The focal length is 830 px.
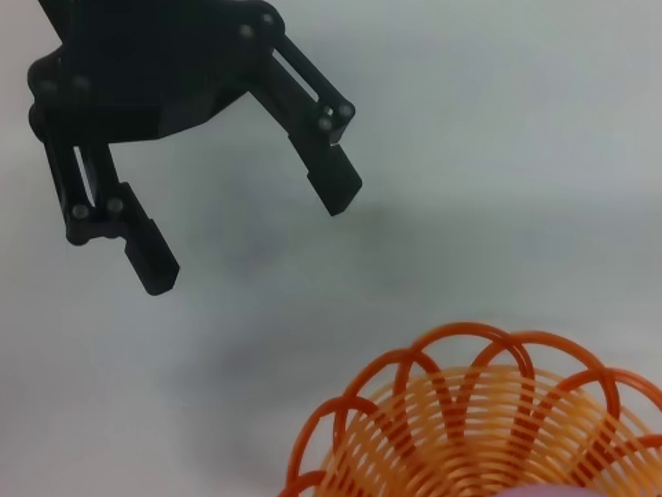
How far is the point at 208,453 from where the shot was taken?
29.1cm

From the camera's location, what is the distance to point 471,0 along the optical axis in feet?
1.557

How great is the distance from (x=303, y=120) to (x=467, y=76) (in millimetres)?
195

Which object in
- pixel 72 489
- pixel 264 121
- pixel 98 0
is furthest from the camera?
pixel 264 121

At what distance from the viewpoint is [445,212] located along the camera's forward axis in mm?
364

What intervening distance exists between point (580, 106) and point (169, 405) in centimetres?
24.4

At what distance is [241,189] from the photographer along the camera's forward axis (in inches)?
14.90

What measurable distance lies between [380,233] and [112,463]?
0.465ft

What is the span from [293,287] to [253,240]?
0.032 metres

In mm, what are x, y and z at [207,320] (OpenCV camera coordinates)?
(-49, 28, 330)

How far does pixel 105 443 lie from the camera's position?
0.295m

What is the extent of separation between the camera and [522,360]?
278 millimetres

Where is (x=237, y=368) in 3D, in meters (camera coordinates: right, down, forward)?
(-0.035, 0.045, 0.314)

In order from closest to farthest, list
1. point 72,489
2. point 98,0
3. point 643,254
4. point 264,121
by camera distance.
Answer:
point 98,0 < point 72,489 < point 643,254 < point 264,121

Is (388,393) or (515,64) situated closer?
(388,393)

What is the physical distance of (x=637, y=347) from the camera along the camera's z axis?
31.3 cm

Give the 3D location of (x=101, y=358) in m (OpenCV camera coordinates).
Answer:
(-0.087, 0.042, 0.320)

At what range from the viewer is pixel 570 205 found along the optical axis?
0.364 metres

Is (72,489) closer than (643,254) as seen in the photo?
Yes

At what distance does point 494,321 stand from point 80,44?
18.3 centimetres

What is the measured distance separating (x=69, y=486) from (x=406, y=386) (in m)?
0.118

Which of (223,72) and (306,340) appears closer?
(223,72)

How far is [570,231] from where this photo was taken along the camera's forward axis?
35.3 centimetres
